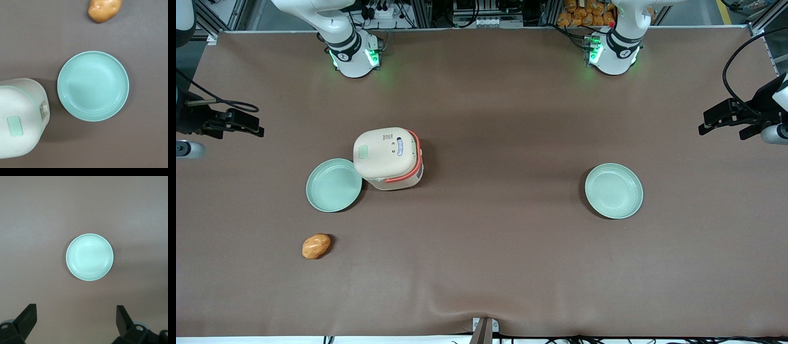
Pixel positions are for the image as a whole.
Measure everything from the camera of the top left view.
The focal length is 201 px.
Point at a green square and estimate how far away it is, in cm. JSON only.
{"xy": [15, 126], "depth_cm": 41.9}
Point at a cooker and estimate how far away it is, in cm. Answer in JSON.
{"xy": [0, 118], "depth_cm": 41.5}
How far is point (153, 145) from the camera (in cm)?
62.7
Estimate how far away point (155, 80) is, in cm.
57.1
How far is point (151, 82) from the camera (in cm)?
57.3
